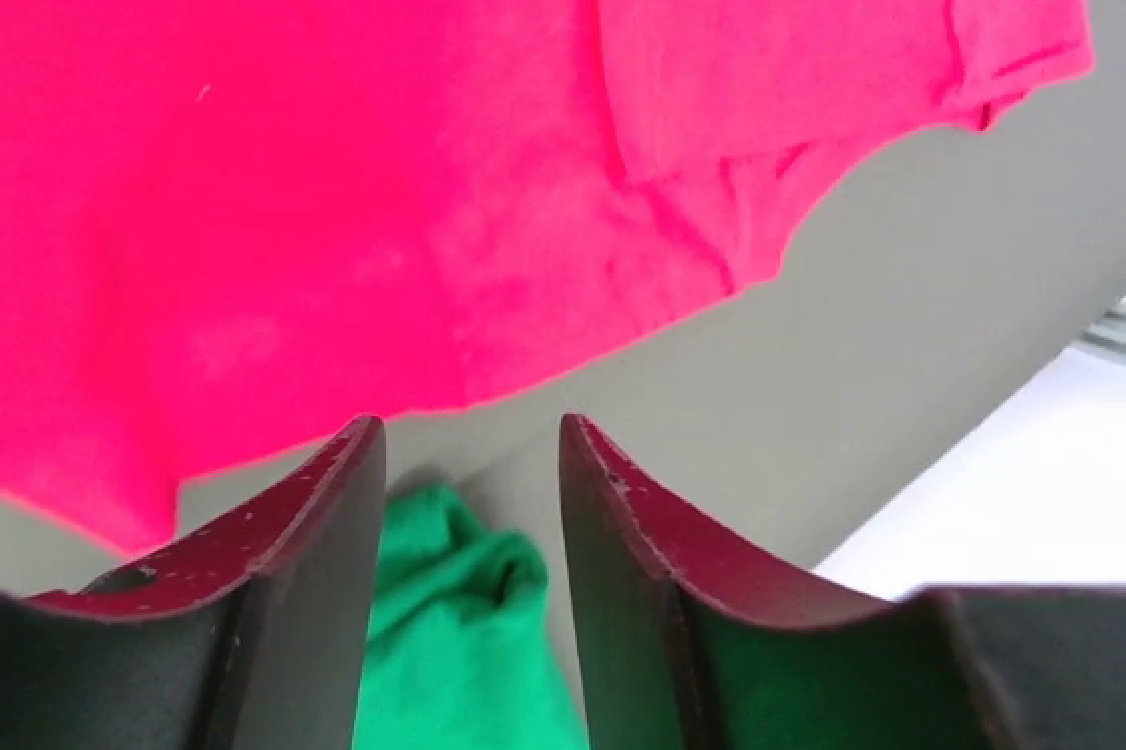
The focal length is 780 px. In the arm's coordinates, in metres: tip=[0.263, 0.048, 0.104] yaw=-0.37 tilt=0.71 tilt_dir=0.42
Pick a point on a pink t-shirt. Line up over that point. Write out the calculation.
Pink t-shirt: at (253, 144)
Where the gripper would land: (306, 294)
Error right in the image ≈ -0.010 m
Error up in the image ≈ 0.043 m
Image right, in the arm's axes = (cos(yaw), sin(yaw)) = (cos(-0.37), sin(-0.37)) = (0.932, -0.362)
Image up, in the arm's axes = (-sin(yaw), cos(yaw)) = (0.362, 0.932)
Move = error right · image right + error up · image up = -0.010 · (0.932, -0.362) + 0.043 · (0.362, 0.932) = (0.006, 0.044) m
Goal = tip + move = (0.263, 0.048) + (0.006, 0.044) = (0.269, 0.092) m
Length of the move = √(0.006² + 0.044²) = 0.044 m
Lined up to begin with (within 0.02 m)? 0.044 ≥ 0.02, so no
